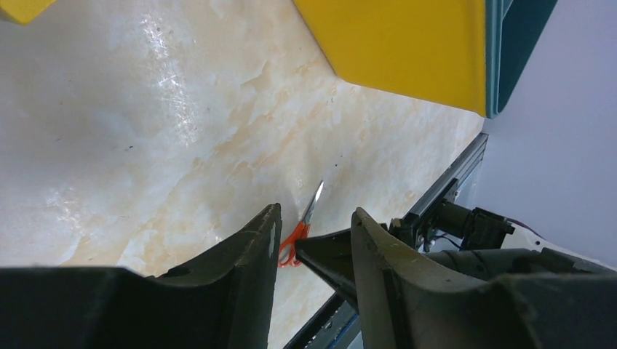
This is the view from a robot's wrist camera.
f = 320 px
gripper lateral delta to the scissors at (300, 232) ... left by 0.013 meters
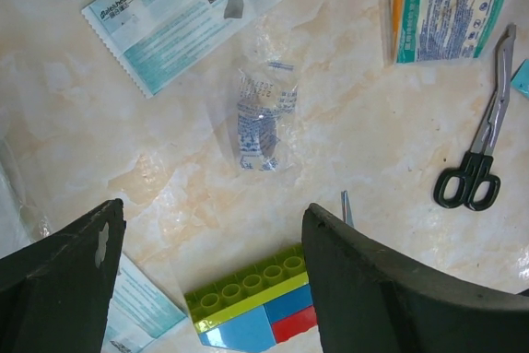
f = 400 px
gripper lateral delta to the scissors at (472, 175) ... right by 0.212 meters
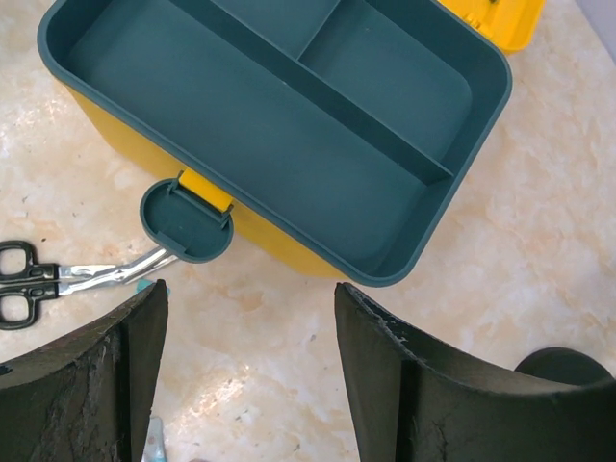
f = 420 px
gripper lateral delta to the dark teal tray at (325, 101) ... right by 0.039 meters
